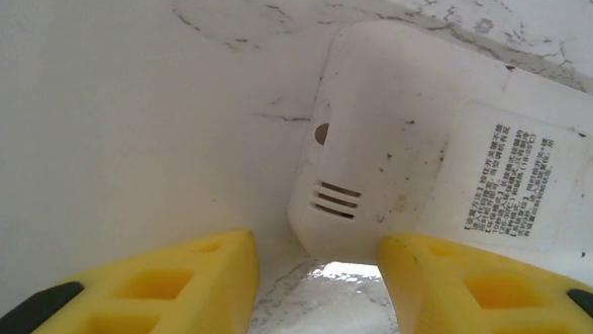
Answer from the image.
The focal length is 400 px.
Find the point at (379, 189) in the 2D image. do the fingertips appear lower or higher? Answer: lower
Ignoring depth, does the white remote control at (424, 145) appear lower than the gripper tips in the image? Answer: no
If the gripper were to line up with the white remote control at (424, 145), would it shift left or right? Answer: right
